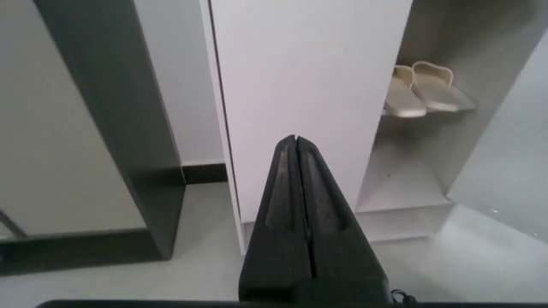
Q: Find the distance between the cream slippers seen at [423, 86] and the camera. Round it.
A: 53 centimetres
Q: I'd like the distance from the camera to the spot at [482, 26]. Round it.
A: 48 centimetres
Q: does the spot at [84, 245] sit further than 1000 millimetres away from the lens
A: Nope
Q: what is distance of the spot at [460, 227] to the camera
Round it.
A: 69 centimetres
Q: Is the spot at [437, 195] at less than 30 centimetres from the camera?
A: Nope
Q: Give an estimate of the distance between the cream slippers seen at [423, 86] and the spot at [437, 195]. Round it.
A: 24 centimetres
